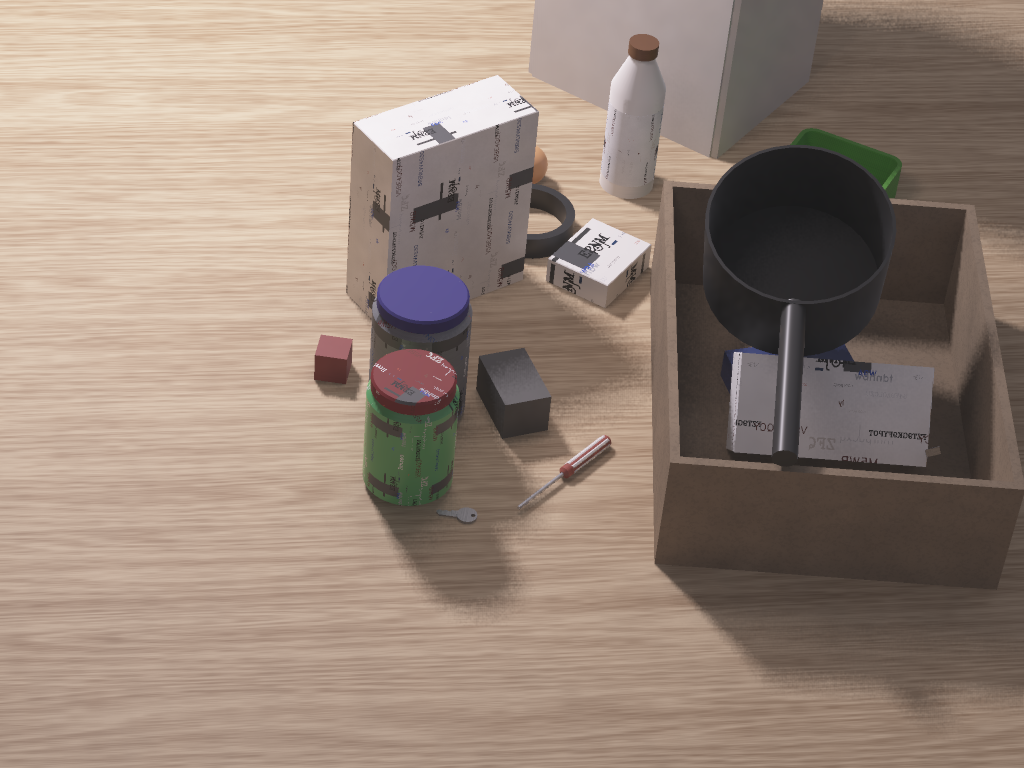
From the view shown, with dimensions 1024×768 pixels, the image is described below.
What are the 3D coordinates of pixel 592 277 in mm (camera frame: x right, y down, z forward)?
(78, -103, 2429)

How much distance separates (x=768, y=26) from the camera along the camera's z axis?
102.51 inches

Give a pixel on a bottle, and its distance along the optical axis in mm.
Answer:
(634, 122), 2516 mm

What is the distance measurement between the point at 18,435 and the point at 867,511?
2.475 ft

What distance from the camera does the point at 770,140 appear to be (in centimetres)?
267.7

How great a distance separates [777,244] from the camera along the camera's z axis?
233.2 cm

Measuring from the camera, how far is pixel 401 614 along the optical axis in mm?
2111

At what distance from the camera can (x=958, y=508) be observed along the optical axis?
6.969 ft

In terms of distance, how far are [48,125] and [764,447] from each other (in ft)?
2.820

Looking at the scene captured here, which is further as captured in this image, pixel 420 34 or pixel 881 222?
pixel 420 34

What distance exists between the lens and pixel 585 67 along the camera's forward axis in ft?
8.802

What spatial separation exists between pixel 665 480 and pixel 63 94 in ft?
2.892

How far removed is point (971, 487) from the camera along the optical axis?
210.8 cm

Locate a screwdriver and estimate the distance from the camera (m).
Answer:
(575,464), 2.251 m

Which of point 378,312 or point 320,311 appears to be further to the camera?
point 320,311

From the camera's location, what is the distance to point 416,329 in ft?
7.204

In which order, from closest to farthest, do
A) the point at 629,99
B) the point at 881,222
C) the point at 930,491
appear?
the point at 930,491 < the point at 881,222 < the point at 629,99

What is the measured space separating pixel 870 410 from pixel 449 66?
73.6 centimetres

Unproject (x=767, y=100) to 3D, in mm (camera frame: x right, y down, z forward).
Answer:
(274, -304, 2691)
